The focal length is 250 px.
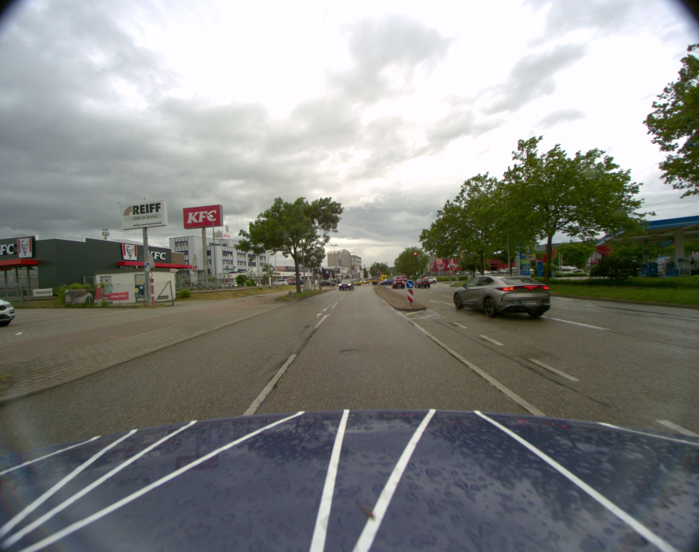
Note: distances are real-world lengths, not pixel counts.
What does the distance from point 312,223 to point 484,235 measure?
22.6 m

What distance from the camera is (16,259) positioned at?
2221 cm

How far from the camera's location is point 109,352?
19.5 feet

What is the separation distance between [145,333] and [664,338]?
570 inches

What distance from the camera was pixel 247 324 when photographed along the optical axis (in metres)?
10.0

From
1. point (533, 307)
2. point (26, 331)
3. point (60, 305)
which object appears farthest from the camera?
point (60, 305)

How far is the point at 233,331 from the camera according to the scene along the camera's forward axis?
862 centimetres

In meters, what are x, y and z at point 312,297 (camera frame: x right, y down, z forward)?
(-3.51, 2.01, 23.69)

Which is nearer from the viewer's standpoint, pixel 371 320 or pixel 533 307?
pixel 533 307

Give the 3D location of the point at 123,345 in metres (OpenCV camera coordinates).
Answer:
(-5.95, 1.82, 6.59)

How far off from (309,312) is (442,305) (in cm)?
766

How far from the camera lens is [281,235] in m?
19.1

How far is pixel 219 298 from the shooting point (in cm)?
2242

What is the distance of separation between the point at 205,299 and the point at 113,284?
654cm

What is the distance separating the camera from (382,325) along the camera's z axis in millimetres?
9067

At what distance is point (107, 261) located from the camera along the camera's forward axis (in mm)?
26885

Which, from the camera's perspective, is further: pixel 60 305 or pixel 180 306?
pixel 60 305

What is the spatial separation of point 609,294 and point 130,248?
43576mm

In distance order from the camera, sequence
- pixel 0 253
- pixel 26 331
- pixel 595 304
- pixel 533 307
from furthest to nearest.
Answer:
1. pixel 0 253
2. pixel 595 304
3. pixel 26 331
4. pixel 533 307

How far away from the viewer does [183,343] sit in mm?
7096

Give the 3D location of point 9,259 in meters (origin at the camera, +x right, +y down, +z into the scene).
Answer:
(-32.41, -1.53, 23.89)

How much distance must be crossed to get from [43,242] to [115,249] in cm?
522

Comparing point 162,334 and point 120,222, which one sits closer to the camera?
point 162,334
